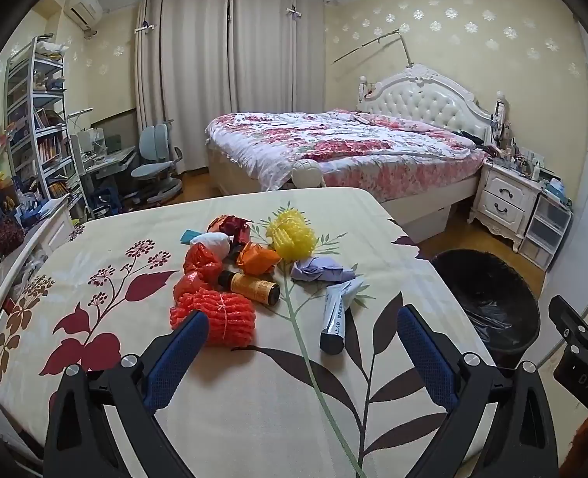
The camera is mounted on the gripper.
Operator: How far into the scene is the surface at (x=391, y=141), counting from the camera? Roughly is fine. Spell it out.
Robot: one hundred four centimetres
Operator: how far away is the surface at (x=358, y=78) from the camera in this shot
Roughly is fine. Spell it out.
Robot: two hundred sixty-seven centimetres
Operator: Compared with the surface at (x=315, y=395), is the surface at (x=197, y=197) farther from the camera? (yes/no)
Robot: yes
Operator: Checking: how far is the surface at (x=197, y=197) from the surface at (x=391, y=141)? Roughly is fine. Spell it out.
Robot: one hundred eighty-six centimetres
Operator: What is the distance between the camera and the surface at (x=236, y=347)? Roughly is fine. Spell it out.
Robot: twenty-one centimetres
